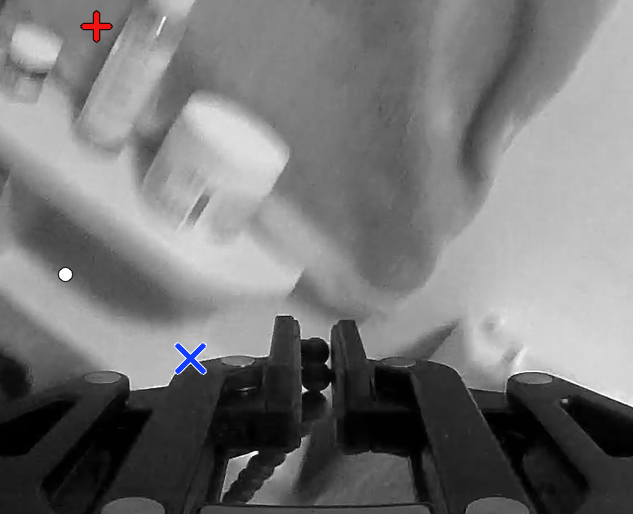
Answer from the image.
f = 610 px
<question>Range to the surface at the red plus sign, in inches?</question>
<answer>13.4 in</answer>
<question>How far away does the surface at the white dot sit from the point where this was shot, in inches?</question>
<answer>15.3 in</answer>
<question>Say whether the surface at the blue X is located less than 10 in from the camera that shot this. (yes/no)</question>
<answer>No</answer>
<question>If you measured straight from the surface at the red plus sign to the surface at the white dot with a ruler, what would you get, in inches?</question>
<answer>6.4 in</answer>
